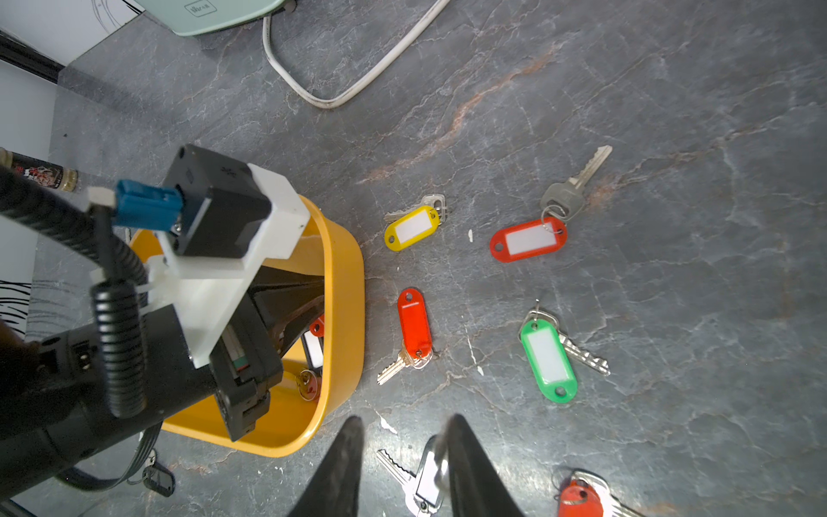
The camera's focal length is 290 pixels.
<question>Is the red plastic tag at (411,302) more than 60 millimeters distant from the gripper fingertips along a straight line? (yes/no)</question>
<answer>Yes</answer>
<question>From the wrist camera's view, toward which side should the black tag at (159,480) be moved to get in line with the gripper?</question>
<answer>Right</answer>
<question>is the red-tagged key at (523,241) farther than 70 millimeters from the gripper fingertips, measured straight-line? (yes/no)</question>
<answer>Yes</answer>
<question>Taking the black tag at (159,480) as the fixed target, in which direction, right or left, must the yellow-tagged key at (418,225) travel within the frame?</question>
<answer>Left</answer>
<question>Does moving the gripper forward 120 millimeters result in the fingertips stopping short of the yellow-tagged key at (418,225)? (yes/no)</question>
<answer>Yes</answer>
